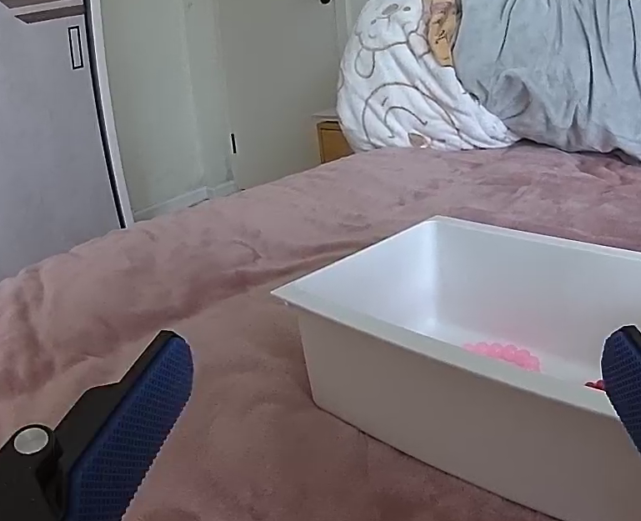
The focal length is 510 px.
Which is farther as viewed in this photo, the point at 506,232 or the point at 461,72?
the point at 461,72

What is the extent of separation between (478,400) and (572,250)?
0.536 feet

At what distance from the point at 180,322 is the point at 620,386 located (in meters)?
0.412

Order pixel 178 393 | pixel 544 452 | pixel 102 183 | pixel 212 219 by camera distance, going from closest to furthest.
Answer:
1. pixel 178 393
2. pixel 544 452
3. pixel 212 219
4. pixel 102 183

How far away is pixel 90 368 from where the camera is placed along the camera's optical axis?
390mm

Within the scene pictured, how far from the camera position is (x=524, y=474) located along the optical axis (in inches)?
9.29

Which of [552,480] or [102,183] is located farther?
[102,183]

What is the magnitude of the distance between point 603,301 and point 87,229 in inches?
65.04

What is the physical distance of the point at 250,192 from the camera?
28.31 inches

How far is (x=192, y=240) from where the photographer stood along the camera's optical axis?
0.573m

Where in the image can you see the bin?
[455,442]

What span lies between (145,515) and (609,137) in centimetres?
86.7

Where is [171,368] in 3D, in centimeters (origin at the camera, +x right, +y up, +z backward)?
(-3.3, -2.4, -10.8)

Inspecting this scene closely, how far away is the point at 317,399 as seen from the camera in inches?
14.11

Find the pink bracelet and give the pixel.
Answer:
(501, 354)

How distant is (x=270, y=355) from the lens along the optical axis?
406 mm

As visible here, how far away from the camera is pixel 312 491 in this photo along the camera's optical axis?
28.3 centimetres

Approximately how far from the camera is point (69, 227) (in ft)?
5.193

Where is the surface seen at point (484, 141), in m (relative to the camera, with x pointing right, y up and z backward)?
(0.310, 0.223, -0.917)
